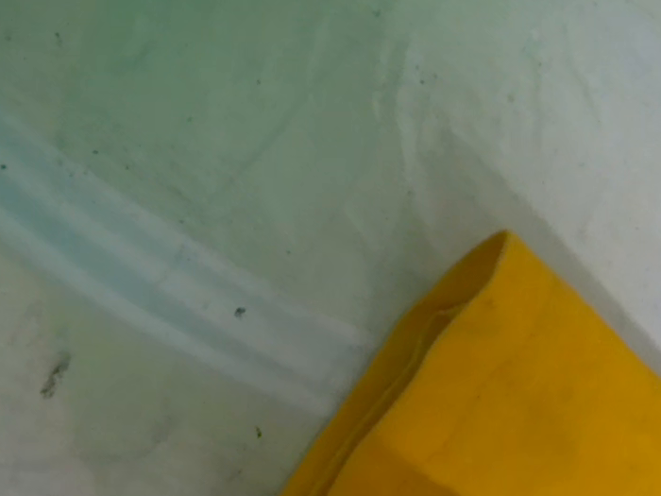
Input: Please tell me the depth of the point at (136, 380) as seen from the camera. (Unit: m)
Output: 0.121 m.
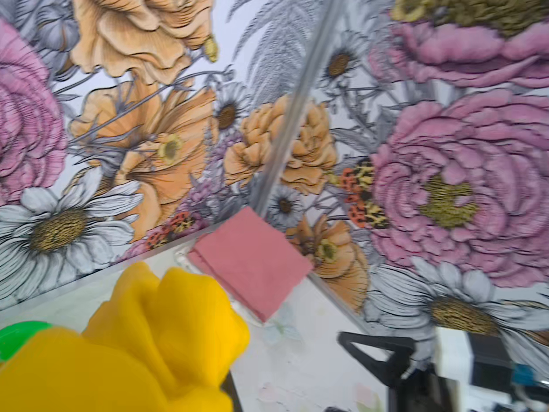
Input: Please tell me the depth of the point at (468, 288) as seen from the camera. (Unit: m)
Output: 0.670 m.
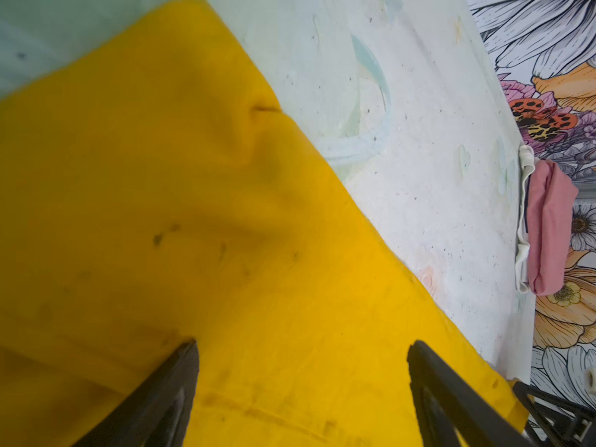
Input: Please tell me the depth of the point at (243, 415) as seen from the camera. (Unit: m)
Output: 0.119 m.
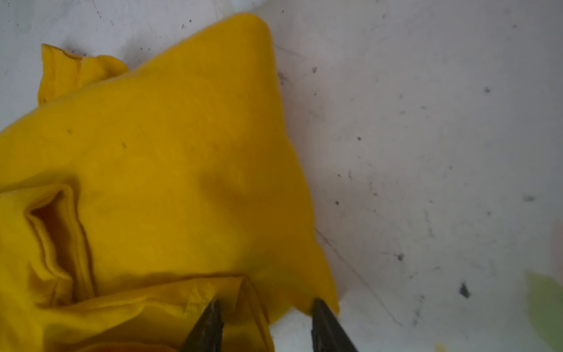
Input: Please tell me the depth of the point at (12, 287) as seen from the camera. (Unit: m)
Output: 0.095 m.
